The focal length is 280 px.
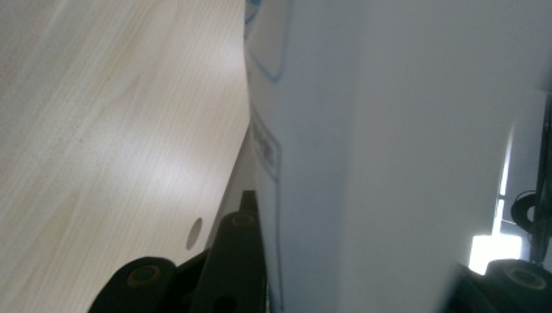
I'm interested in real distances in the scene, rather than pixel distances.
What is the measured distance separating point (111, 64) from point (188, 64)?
9.5 centimetres

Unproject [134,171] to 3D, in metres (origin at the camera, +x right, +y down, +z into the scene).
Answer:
(-0.110, 0.012, 0.220)

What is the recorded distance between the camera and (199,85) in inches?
11.50

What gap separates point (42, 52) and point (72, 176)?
6.9cm

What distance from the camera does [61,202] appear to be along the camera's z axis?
15.9 cm

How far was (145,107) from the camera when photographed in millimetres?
212

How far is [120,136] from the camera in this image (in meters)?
0.19

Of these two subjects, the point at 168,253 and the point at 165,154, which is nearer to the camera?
the point at 165,154

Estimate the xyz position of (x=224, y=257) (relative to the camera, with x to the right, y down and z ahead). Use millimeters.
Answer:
(-12, 24, 66)

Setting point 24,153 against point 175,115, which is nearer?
point 24,153

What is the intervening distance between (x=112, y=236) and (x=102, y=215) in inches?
1.04

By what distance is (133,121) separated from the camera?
203 mm

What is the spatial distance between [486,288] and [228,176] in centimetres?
45.3

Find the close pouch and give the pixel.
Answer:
(391,131)

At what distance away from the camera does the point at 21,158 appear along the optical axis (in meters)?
0.13

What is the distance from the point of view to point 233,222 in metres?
0.08

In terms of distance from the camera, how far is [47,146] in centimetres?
14.2

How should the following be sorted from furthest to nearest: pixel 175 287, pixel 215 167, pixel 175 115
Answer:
pixel 215 167 → pixel 175 115 → pixel 175 287
